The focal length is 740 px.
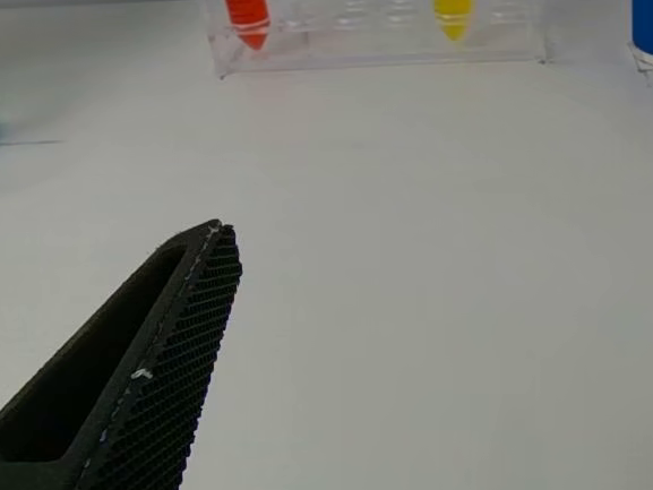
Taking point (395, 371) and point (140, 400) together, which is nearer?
point (140, 400)

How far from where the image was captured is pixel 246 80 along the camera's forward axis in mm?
542

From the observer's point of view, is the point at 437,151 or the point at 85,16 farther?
the point at 85,16

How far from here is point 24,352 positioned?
1.114 ft

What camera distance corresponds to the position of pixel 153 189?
0.438 meters

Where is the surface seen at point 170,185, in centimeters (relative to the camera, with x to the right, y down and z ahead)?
(-8.5, -3.3, 43.7)

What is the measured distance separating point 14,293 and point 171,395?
30.5cm

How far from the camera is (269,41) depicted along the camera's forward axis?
1.872 feet

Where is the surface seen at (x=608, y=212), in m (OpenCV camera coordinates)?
(0.142, -0.017, 0.356)

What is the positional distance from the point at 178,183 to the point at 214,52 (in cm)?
15.0

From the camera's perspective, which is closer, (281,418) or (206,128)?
(281,418)

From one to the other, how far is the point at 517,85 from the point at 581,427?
0.287 metres

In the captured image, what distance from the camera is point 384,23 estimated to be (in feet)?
1.912

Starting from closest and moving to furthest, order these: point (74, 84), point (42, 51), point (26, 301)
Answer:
point (26, 301) → point (74, 84) → point (42, 51)

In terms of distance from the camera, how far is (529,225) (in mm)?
357

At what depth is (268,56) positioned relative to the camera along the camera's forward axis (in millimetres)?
559

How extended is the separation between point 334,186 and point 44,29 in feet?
1.284

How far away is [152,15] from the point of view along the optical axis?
67.9 cm

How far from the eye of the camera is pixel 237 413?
290mm

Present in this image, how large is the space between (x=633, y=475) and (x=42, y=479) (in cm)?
21.1

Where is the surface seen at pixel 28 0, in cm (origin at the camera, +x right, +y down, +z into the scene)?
(-26.8, -22.5, 74.3)

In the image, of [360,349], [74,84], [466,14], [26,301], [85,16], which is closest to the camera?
[360,349]

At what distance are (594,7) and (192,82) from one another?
0.320m
